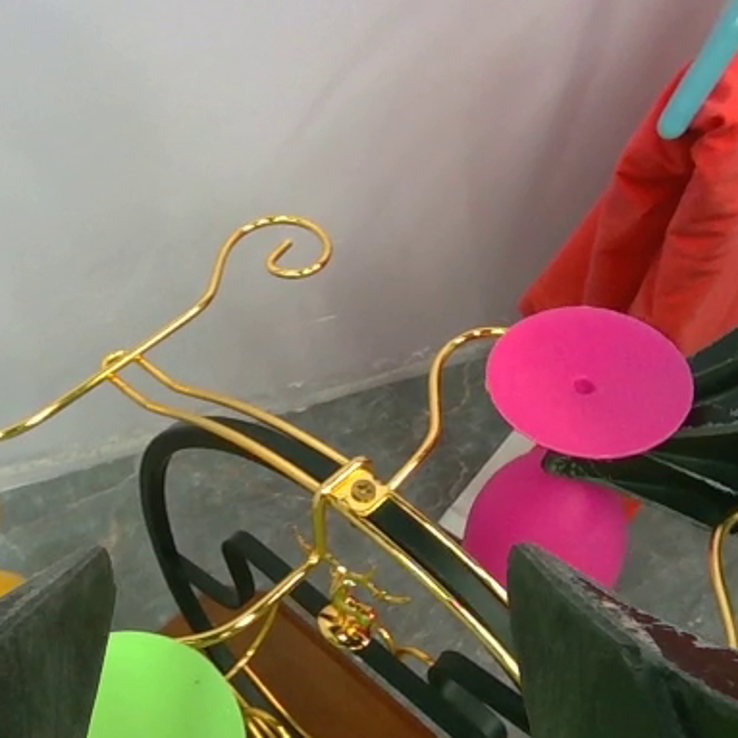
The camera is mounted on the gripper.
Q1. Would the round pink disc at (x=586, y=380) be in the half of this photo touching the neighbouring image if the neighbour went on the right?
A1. yes

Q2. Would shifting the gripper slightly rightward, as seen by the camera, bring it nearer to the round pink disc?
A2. yes

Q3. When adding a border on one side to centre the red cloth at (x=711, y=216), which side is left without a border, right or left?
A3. left

